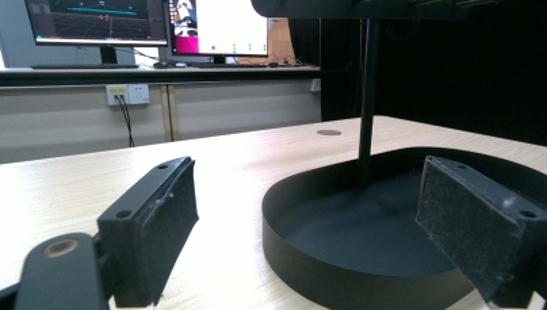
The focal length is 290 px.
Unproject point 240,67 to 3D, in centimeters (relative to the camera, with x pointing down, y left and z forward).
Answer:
(-46.2, 17.3, 153.7)

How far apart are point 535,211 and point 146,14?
1816 mm

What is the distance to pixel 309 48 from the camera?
5.713 ft

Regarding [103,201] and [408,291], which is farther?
[103,201]

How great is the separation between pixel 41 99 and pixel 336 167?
130.2 centimetres

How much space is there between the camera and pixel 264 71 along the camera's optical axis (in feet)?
4.709

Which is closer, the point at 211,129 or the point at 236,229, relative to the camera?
the point at 236,229

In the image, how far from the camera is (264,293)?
0.587 ft

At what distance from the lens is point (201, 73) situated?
4.326ft

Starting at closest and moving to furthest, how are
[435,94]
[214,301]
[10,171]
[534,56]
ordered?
[214,301] < [10,171] < [534,56] < [435,94]

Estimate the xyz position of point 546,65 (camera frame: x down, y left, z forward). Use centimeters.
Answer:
(-25.1, -76.5, 80.8)

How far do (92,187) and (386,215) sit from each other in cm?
31.3

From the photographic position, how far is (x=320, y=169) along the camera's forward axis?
0.941 feet

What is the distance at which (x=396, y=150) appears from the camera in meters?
0.343

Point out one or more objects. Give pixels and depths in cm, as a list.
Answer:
- tray [309,261]: 16.4 cm

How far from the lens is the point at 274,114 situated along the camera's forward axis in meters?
1.657

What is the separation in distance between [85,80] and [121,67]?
0.692 ft

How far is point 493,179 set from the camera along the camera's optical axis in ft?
1.074
